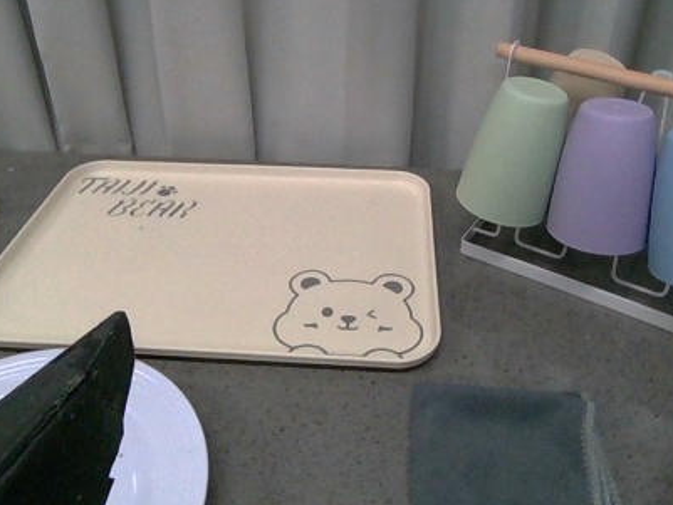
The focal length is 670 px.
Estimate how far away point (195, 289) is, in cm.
56.6
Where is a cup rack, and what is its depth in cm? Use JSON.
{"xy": [620, 284], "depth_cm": 55.9}
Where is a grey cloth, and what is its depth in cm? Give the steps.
Pixel: (512, 489)
Edges: (410, 478), (610, 478)
Apparent size = 610 - 410 = 200 px
True size ≈ 12.0 cm
Depth = focal length · true size / apparent size = 670 · 12.0 / 200 = 40.2 cm
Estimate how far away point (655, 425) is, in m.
0.446
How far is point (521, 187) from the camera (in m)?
0.538
